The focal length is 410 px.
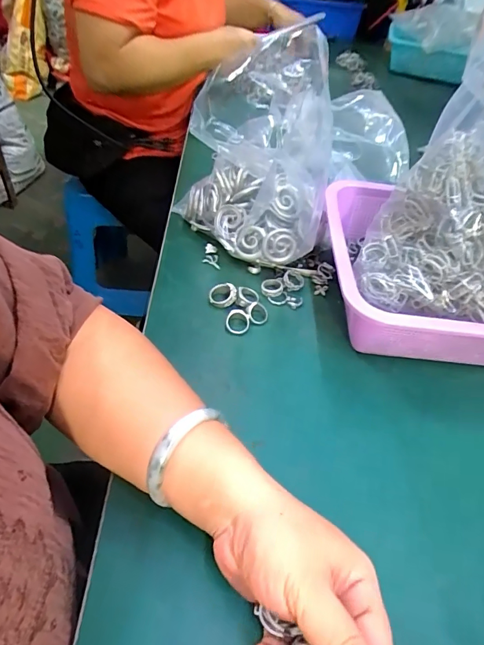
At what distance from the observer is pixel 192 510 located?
9.82 inches

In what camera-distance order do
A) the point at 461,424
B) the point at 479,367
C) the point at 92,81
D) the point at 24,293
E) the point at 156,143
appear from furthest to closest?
the point at 156,143, the point at 92,81, the point at 479,367, the point at 461,424, the point at 24,293

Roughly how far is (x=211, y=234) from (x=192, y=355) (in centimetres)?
16.0

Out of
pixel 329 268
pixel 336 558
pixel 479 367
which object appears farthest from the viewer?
pixel 329 268

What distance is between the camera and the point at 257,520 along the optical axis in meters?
0.219

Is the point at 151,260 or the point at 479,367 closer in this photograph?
the point at 479,367

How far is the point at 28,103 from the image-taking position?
2.237m

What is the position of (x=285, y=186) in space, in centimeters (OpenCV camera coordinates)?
(4.6, -14.6, 44.3)

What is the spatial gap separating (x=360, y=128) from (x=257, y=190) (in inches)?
10.16

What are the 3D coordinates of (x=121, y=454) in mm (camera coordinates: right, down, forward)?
(-81, 88, 277)

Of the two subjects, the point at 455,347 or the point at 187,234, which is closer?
the point at 455,347

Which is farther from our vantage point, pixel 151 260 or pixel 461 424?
pixel 151 260

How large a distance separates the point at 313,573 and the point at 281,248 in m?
0.319

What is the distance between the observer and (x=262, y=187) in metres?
0.441

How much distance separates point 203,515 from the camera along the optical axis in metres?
0.243

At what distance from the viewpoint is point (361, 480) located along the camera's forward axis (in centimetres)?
32.9

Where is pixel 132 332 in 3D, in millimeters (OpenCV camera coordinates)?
(-84, 7, 317)

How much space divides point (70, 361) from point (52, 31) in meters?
2.312

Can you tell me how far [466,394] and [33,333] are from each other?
0.359 m

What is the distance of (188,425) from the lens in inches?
10.29

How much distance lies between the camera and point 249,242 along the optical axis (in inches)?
17.70

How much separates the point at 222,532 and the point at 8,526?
0.356 feet

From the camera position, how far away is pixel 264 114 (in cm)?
39.0
